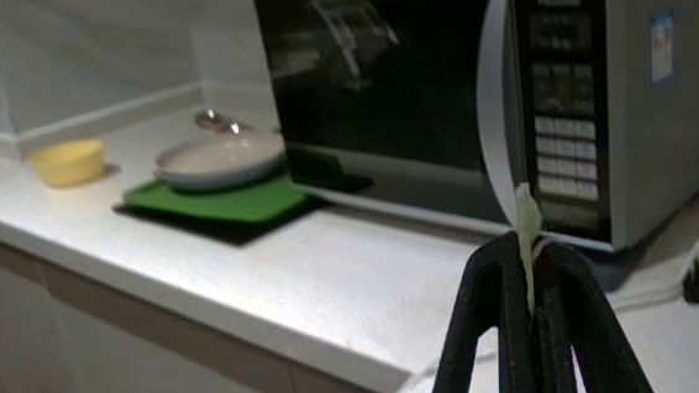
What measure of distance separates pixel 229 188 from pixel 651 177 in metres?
0.59

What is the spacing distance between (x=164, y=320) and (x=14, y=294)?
503mm

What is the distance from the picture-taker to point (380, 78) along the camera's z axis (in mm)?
896

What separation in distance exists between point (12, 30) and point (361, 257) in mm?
936

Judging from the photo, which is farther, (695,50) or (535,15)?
(695,50)

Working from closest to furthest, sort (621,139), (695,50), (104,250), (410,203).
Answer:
(621,139) → (695,50) → (410,203) → (104,250)

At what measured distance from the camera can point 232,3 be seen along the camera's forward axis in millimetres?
1636

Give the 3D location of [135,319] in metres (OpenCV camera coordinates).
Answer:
(-0.284, 0.168, 1.109)

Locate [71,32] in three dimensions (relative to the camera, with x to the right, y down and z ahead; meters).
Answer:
(-0.505, -0.293, 1.612)

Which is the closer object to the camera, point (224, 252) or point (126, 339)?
point (224, 252)

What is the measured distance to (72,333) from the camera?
1299 mm

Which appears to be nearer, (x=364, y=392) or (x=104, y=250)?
(x=364, y=392)

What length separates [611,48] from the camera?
69.6 centimetres

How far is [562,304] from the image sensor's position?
10.2 centimetres

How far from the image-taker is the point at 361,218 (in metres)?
1.02

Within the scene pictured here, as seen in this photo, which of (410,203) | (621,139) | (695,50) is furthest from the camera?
(410,203)

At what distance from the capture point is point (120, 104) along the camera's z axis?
168.8 centimetres

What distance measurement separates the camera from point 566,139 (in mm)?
750

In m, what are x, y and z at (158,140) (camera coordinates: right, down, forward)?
(-0.339, -0.095, 1.541)

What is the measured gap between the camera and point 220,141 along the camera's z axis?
1316 mm

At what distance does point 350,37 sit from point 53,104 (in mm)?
886

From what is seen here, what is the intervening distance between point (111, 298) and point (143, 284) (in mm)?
161

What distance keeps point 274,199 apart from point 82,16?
744 millimetres
